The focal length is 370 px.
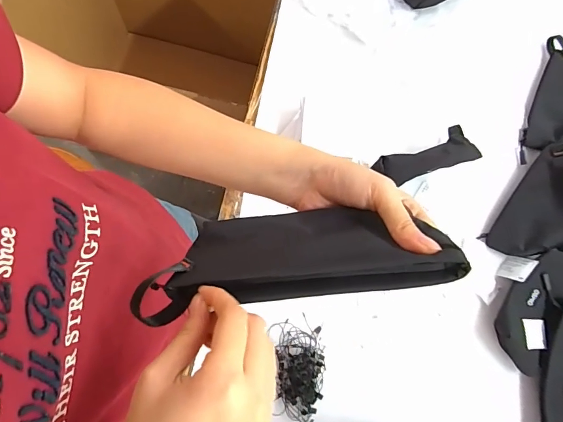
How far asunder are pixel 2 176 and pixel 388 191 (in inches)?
9.40

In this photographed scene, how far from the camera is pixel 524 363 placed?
0.551 meters

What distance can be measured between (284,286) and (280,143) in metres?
0.125

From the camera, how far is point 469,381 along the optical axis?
563 mm

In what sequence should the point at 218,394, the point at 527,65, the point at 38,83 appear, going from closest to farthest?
1. the point at 218,394
2. the point at 38,83
3. the point at 527,65

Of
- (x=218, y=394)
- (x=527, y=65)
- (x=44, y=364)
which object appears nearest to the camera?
(x=218, y=394)

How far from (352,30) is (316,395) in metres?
0.600

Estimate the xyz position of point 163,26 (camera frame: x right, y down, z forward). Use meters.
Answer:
(-0.422, -0.655, 1.293)

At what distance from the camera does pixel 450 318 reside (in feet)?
1.915

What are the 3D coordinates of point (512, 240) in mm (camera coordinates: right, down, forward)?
(352, 45, 601)

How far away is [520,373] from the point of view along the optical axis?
57.9 centimetres

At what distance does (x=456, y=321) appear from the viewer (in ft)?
1.918

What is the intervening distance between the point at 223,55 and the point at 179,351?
1384mm

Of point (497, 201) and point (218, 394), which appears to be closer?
point (218, 394)

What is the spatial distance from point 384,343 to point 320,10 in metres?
0.574

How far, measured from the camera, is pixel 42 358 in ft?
0.681

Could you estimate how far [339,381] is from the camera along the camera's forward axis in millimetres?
538

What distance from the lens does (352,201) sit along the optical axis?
288 millimetres

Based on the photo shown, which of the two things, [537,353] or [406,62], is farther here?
[406,62]

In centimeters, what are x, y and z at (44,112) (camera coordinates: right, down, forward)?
(-18.9, -7.9, 28.4)

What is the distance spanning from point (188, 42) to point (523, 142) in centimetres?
114.8

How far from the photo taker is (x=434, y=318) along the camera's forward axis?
0.580 meters

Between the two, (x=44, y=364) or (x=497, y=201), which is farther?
(x=497, y=201)
